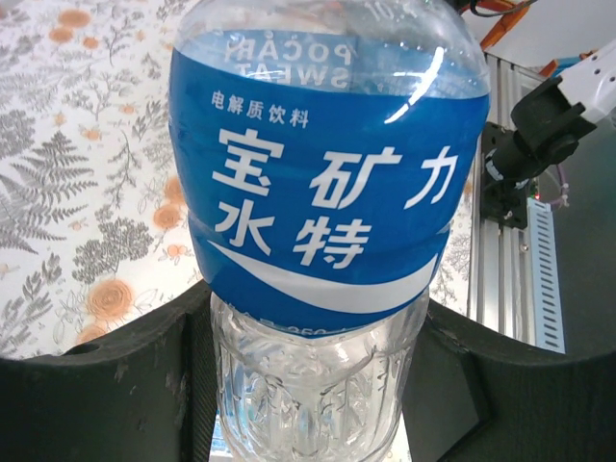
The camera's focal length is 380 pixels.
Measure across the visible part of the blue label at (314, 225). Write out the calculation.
Physical size ≈ 5.4 cm
Edges: (302, 334), (335, 36)
Apparent size = √((335 − 302)² + (334 − 36)²) = 300 px
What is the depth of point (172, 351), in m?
0.09
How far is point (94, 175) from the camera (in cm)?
42.8
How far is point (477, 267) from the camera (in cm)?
49.1
